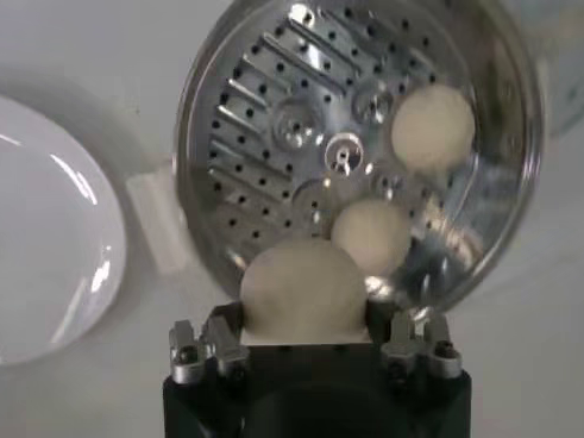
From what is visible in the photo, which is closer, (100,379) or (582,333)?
(100,379)

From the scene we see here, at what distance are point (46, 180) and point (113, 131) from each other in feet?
0.30

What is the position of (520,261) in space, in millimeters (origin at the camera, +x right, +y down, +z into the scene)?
(378, 70, 641)

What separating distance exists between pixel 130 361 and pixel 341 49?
470 millimetres

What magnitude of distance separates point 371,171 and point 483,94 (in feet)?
0.40

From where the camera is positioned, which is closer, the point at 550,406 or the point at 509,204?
the point at 509,204

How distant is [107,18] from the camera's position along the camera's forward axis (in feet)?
1.40

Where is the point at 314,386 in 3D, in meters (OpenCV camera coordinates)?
(0.008, 0.058, 0.136)

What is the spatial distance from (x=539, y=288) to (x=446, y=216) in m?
0.32

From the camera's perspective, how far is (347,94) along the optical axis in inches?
14.02

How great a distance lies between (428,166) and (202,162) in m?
0.20

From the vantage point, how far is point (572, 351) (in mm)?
661

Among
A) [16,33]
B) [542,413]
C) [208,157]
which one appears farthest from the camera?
[542,413]

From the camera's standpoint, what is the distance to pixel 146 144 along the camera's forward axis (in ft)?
1.53

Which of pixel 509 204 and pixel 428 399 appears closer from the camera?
pixel 428 399

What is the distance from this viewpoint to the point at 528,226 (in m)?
0.63

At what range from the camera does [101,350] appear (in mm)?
517

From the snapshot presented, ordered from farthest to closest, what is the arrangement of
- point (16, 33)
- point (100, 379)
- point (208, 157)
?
point (100, 379), point (16, 33), point (208, 157)

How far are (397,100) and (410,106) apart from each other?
0.070 feet

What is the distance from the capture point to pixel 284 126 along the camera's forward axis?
351 millimetres

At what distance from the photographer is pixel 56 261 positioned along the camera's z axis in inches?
18.54

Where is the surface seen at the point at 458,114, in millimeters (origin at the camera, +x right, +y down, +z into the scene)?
(143, -89, 336)

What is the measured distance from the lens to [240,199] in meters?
0.36
